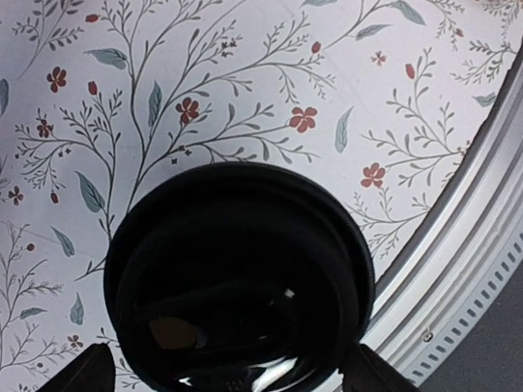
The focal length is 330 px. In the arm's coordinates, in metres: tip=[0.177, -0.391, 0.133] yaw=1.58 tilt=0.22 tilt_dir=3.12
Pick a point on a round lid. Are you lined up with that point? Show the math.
Round lid: at (240, 276)
Where the gripper would land: (228, 362)
Error right in the picture ≈ 0.003 m
Error up in the picture ≈ 0.028 m
Picture right, in the arm's axes = (cos(yaw), sin(yaw)) = (cos(1.58), sin(1.58)) = (-0.009, 1.000)
Picture up, in the arm's axes = (-sin(yaw), cos(yaw)) = (-1.000, -0.009)
Move = error right × picture right + error up × picture up = 0.003 × (-0.009, 1.000) + 0.028 × (-1.000, -0.009) = (-0.028, 0.003) m
Target = tip + move = (0.177, -0.391) + (-0.028, 0.003) = (0.149, -0.388) m
Length of the move = √((-0.028)² + 0.003²) = 0.028 m
Lined up (within 0.02 m)? 0.028 ≥ 0.02, so no
